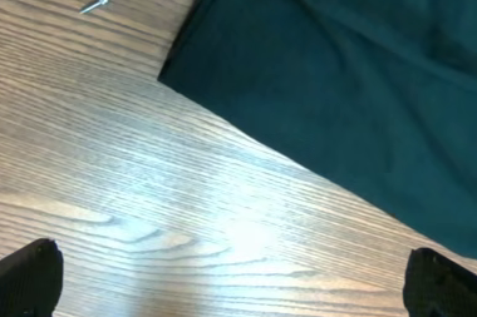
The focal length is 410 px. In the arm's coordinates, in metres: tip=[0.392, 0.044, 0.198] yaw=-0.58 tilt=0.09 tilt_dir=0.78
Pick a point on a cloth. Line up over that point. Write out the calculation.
Cloth: at (406, 40)
Going straight down, the gripper lands at: (229, 61)
Offset right in the image ≈ 0.122 m
Offset up in the image ≈ 0.016 m
Image right, in the arm's axes = (cos(yaw), sin(yaw)) = (cos(-0.58), sin(-0.58)) = (0.836, -0.548)
Image up, in the arm's axes = (-sin(yaw), cos(yaw)) = (0.548, 0.836)
Move = offset right * image right + offset up * image up = 0.122 * (0.836, -0.548) + 0.016 * (0.548, 0.836) = (0.111, -0.053) m
Target = tip + move = (0.392, 0.044) + (0.111, -0.053) = (0.503, -0.009) m
Distance to move = sqrt(0.111^2 + (-0.053)^2) = 0.123 m
Lined up before the move (within 0.02 m)? 0.123 >= 0.02, so no
